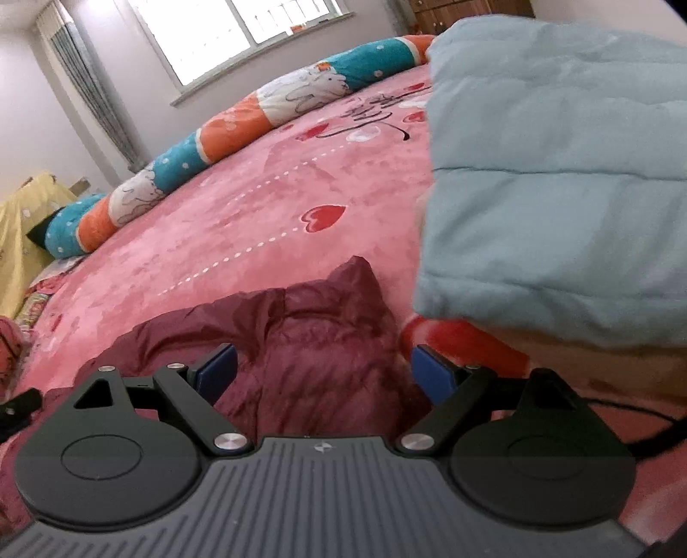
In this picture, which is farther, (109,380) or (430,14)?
(430,14)

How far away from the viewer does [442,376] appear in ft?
0.311

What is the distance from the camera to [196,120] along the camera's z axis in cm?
192.7

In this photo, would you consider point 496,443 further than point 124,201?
No

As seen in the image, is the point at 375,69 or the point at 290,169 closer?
the point at 290,169

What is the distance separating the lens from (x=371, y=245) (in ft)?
1.005

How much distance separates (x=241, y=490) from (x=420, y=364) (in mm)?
80

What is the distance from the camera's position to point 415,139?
42.7 cm

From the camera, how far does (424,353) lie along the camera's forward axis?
0.363 ft

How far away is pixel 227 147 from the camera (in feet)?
2.950

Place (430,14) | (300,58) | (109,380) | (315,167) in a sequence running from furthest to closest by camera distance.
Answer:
(300,58), (430,14), (315,167), (109,380)

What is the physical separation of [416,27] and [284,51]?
2.975ft

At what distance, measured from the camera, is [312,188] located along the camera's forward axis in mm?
448

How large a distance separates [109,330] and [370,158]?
517mm

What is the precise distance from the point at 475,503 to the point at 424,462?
0.55 inches

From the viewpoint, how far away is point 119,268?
627mm

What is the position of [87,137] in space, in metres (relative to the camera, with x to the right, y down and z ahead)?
(-1.855, -1.063, 1.673)

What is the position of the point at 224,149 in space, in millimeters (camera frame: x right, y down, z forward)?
(-347, -406, 902)

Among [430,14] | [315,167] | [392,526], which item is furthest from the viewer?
[430,14]

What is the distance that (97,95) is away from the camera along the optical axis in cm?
150.7

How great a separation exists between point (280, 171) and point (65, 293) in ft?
2.892

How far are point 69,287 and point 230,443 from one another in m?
1.164

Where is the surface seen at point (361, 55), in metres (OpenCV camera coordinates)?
(0.082, -0.684, 0.800)
